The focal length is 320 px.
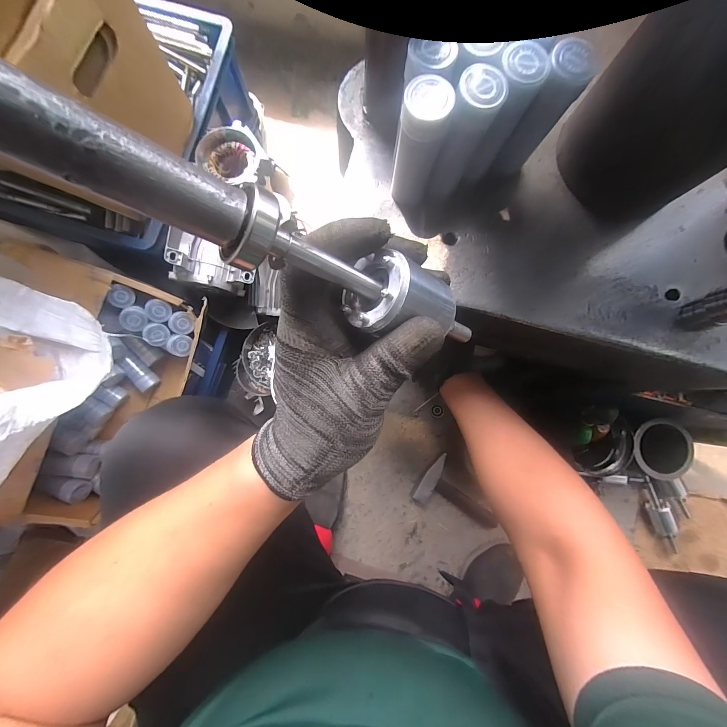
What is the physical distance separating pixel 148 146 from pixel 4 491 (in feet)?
1.895

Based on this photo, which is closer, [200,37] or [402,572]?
[200,37]

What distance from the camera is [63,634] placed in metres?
0.195

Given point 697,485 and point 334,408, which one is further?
point 697,485

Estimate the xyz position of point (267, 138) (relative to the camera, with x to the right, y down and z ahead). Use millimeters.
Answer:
(-235, -555, 790)

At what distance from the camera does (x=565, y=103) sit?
24.8 centimetres

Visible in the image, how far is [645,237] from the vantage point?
1.054 feet

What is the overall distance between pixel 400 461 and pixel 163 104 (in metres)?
0.733

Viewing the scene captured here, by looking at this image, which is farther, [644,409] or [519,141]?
[644,409]

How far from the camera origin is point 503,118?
0.811ft

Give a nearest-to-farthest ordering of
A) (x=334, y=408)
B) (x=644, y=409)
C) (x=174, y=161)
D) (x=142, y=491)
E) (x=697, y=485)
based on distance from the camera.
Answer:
(x=174, y=161), (x=334, y=408), (x=142, y=491), (x=644, y=409), (x=697, y=485)

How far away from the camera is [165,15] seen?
0.501 metres

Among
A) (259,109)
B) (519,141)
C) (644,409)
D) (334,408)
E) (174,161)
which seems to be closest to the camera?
(174,161)

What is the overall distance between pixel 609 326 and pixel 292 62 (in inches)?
39.80

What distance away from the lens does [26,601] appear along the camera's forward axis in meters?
0.222

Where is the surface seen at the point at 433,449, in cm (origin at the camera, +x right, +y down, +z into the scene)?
(16.1, 19.6, 73.1)

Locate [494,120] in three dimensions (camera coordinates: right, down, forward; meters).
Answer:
(0.099, -0.184, 0.243)

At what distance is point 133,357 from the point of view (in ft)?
1.771

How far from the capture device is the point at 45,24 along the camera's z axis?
287mm

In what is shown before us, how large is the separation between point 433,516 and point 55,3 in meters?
0.903

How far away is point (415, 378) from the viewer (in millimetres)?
735

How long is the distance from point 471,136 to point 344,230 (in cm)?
18.5

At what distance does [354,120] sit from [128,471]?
1.280 feet
